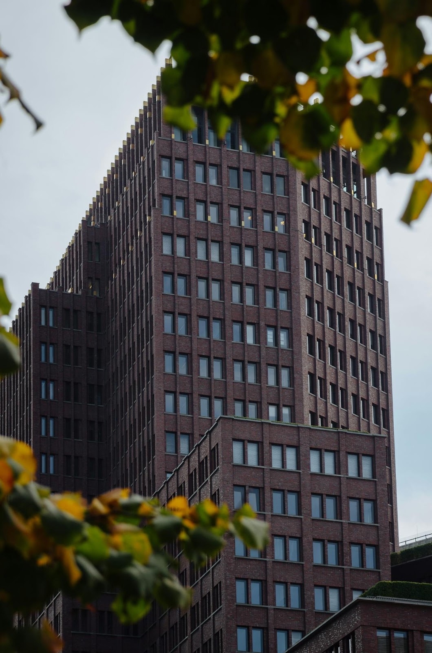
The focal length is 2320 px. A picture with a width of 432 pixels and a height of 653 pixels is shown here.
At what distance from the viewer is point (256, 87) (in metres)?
12.8

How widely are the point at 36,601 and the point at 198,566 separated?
1.98 metres

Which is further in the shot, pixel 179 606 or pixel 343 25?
pixel 179 606

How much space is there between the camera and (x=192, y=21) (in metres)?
12.4

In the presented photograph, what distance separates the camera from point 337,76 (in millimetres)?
12646

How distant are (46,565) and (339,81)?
10.1 feet

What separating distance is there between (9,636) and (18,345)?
5.67 ft

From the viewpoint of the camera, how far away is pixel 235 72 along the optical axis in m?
12.5

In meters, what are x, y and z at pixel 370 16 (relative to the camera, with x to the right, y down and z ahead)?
(0.80, -1.60, 11.97)

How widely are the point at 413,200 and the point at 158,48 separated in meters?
1.67

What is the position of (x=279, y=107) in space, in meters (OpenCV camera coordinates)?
(0.35, -1.22, 12.94)

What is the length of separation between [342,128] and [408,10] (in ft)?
4.98

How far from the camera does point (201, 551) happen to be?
46.2ft

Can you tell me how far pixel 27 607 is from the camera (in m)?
12.4

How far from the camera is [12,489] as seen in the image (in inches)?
485

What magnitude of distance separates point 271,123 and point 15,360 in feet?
6.36

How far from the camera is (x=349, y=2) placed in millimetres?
11911

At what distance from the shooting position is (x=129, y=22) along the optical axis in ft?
42.4

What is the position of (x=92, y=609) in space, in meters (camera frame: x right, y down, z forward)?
(-0.70, 1.61, 13.21)
